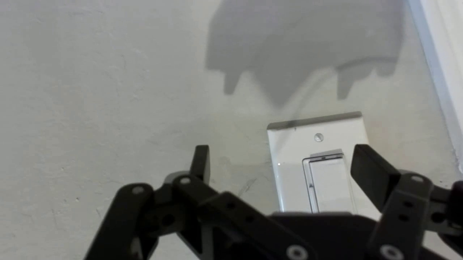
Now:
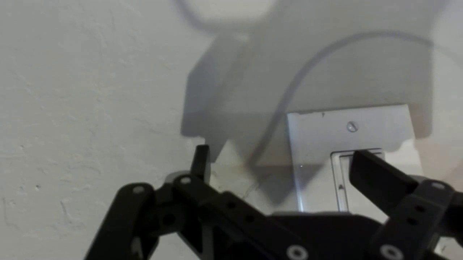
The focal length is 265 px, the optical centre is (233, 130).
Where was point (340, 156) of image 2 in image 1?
[309, 161]
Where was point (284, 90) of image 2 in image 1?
[265, 111]
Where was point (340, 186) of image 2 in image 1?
[310, 185]
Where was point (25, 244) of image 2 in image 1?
[71, 243]
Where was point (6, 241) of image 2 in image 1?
[57, 242]
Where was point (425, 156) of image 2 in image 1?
hidden
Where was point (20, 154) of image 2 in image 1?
[61, 174]
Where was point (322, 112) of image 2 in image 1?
[295, 127]
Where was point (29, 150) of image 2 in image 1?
[68, 171]
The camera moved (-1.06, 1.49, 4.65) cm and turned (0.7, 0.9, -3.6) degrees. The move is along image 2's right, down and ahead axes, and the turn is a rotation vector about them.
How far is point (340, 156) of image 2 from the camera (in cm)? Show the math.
Same point in image 1: (309, 161)
Lens distortion: small
With the camera's turn undone = (309, 161) rotated by (-0.7, -0.9, 3.6) degrees = (302, 169)
Parallax in x = 302 − 340 = -38 px
Pixels from centre = 302 − 233 = 69 px
Depth = (focal length × move right − pixels from centre × move ahead) ÷ parallax = (265 × (-1.06) − 69 × 4.65) ÷ (-38) = (-280.9 − 320.85) ÷ (-38) = -601.75 ÷ (-38) = 15.8 cm
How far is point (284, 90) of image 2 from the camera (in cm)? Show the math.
Same point in image 1: (265, 111)
Lens distortion: small
With the camera's turn undone = (265, 111) rotated by (-0.7, -0.9, 3.6) degrees = (262, 116)
Parallax in y = 116 − 90 = 26 px
Pixels from centre = 116 − 130 = -14 px
Depth = (focal length × move down − pixels from centre × move ahead) ÷ parallax = (265 × 1.49 − (-14) × 4.65) ÷ 26 = (394.85 − (-65.1)) ÷ 26 = 459.95 ÷ 26 = 17.7 cm
